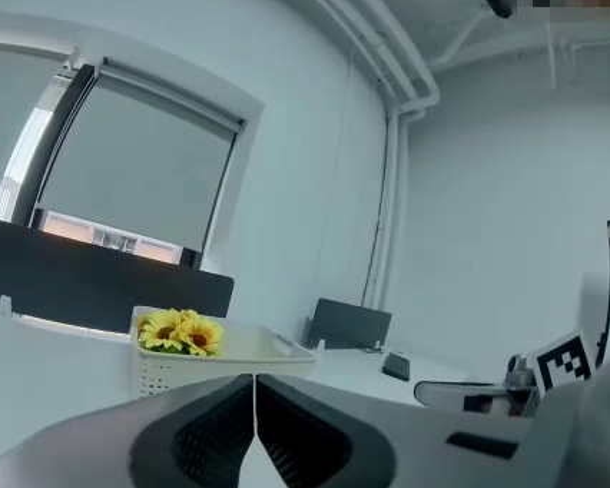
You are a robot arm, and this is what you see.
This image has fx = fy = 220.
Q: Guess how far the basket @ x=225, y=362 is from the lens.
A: Roughly 27.4 cm from the viewpoint.
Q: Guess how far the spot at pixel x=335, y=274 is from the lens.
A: Roughly 122.9 cm from the viewpoint.
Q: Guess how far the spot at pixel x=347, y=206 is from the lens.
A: Roughly 129.9 cm from the viewpoint.
